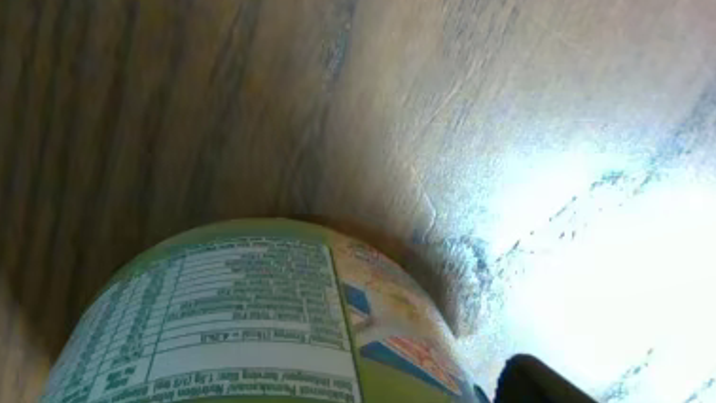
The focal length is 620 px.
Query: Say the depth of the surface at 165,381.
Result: Around 6.6cm.
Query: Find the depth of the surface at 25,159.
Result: Around 9.3cm.
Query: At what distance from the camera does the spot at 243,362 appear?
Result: Around 6.8cm.
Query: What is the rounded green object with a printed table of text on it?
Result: It is a packaged product, seemingly a food container, with a printed label.
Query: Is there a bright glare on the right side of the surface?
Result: Yes, a bright glare covers part of the surface on the right.
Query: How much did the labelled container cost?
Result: Can't tell from the photo.
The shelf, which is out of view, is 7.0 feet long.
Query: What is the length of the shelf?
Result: 7.0 feet
